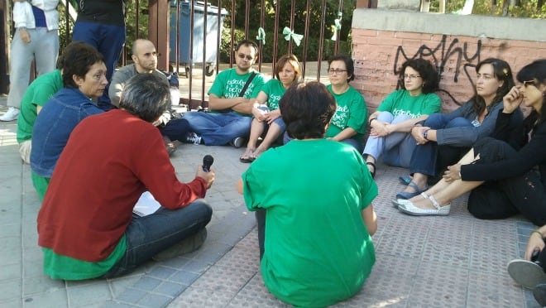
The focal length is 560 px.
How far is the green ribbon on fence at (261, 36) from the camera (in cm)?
660.9
